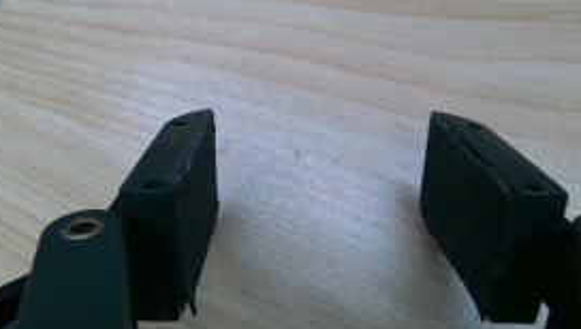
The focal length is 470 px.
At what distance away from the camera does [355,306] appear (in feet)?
0.333

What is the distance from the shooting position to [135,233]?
0.239ft

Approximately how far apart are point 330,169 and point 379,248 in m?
0.022

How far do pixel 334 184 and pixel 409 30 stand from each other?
0.055 m

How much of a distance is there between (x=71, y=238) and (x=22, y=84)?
0.285 feet

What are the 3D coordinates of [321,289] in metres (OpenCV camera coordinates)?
(0.007, 0.027, 0.103)

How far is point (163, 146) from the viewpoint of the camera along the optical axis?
0.084 metres

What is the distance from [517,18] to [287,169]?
0.085 metres

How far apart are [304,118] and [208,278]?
4.7 cm

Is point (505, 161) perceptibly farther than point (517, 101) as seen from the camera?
No

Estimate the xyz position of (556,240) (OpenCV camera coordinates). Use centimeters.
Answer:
(4.0, 1.1, 7.1)

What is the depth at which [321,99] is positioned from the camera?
126mm

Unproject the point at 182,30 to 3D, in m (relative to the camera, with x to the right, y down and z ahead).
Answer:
(-0.033, -0.041, 0.139)

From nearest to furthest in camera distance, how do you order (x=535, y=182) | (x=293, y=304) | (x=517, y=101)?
(x=535, y=182) → (x=293, y=304) → (x=517, y=101)

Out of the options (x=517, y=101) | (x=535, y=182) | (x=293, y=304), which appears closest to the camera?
(x=535, y=182)

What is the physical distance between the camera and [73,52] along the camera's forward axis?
0.137m

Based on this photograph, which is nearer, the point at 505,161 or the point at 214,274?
the point at 505,161

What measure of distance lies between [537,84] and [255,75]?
3.05 inches

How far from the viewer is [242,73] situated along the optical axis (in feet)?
0.429

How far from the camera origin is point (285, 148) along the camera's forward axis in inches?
4.70

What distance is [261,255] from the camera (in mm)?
107

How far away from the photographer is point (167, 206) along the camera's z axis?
0.070 m

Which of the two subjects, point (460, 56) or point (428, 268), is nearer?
point (428, 268)
